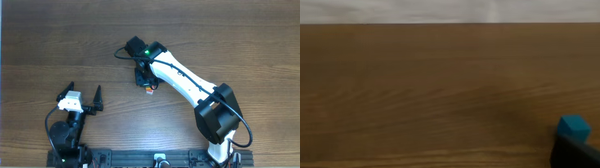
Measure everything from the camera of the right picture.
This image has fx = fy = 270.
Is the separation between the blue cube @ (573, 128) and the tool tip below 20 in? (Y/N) Y
